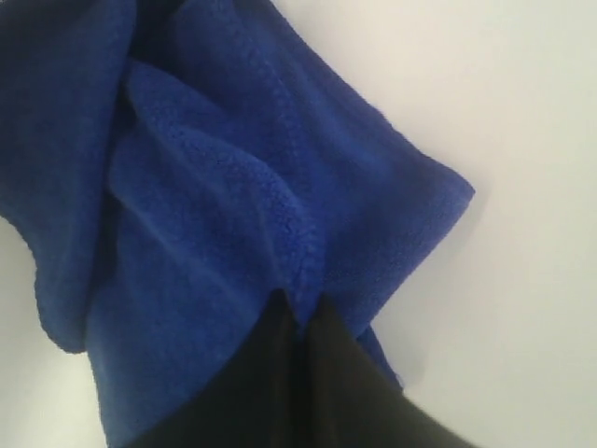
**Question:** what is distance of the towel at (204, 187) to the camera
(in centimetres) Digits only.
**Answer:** 17.1

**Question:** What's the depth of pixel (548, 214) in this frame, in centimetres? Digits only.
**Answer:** 18.8

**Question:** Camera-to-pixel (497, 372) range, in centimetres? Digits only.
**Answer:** 18.9

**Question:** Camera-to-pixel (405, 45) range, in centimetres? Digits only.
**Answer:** 20.3

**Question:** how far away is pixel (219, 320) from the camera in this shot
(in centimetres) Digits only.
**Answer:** 16.7

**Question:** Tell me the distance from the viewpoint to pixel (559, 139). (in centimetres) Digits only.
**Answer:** 18.9

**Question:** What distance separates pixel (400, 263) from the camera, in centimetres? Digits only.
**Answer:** 18.3

